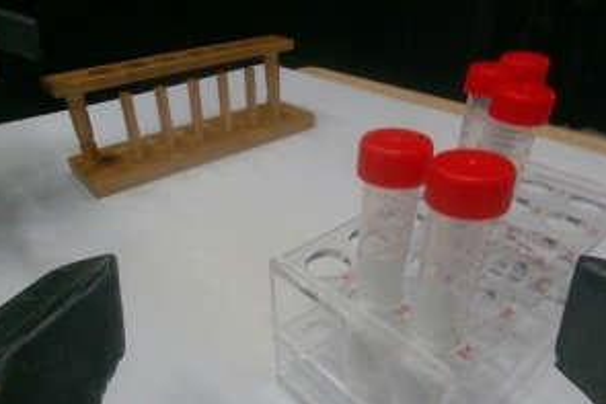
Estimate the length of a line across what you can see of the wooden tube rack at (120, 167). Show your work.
Real span ≈ 20.0 cm
Opposite edges: (77, 135), (277, 80)
Span in pixels = √((277 - 77)² + (135 - 80)²) = 207 px
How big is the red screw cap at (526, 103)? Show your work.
Real span ≈ 2.1 cm
Opposite edges: (491, 98), (551, 108)
Span in pixels = √((551 - 491)² + (108 - 98)²) = 61 px
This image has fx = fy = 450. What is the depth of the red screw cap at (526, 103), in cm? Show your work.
Distance = focal length × real span / span in pixels = 450 × 2.1 / 61 = 15.5 cm
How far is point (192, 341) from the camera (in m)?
0.234
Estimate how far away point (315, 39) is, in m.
1.581
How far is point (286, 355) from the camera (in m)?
0.195
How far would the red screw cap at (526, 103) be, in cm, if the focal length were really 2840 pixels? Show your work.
Distance = focal length × real span / span in pixels = 2840 × 2.1 / 61 = 97.8 cm
